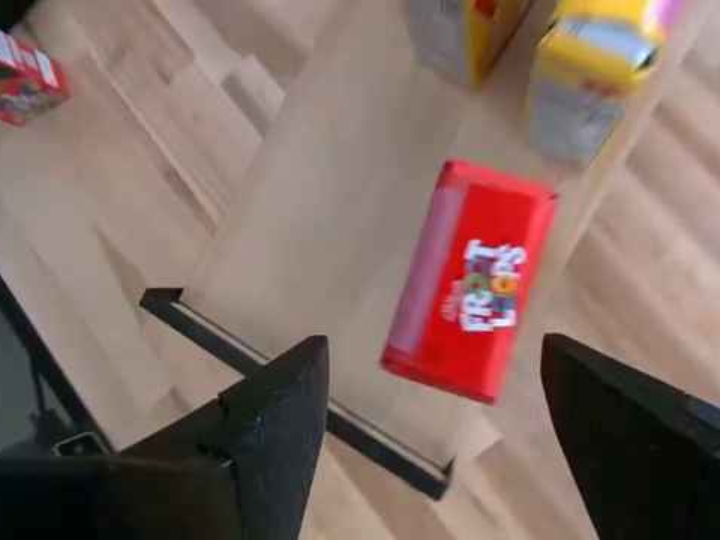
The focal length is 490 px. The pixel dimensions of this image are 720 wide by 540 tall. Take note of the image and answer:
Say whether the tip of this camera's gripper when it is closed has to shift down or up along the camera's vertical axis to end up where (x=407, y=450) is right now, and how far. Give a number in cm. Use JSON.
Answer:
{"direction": "down", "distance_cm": 8.5}

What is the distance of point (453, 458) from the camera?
277 mm

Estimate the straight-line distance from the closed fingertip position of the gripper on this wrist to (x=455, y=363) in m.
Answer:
0.050

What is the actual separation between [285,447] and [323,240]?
228 mm

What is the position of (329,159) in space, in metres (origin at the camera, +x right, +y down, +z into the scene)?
(-0.018, -0.067, 0.300)

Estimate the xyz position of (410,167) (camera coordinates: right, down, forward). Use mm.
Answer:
(30, -61, 286)

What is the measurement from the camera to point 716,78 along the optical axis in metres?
0.372

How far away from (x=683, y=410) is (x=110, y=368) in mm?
545

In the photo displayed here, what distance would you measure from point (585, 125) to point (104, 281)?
486 mm

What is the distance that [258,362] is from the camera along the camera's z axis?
0.276 metres

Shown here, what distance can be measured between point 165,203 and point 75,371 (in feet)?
0.661

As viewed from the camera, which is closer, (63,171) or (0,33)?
(0,33)

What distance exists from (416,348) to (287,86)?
38.1cm

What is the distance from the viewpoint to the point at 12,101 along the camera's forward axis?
0.510 meters

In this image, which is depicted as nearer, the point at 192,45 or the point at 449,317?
the point at 449,317

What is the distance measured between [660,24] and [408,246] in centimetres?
16.9

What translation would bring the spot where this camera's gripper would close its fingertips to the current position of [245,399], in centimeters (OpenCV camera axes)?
(-3.5, 0.0, -3.5)

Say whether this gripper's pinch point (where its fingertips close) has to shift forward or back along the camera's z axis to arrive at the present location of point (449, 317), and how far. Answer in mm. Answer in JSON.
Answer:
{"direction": "forward", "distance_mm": 48}

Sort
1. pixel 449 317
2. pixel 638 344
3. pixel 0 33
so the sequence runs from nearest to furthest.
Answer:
pixel 449 317, pixel 638 344, pixel 0 33

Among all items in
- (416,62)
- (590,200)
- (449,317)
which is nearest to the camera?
(449,317)

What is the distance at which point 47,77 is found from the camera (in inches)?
20.14

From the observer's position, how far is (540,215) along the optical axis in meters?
0.152

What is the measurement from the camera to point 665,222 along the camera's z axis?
38.0 centimetres

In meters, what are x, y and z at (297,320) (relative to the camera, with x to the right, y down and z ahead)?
(-0.037, 0.031, 0.301)

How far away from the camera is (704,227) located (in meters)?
0.372

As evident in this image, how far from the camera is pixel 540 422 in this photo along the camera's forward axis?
0.400 m

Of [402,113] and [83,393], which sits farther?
[83,393]
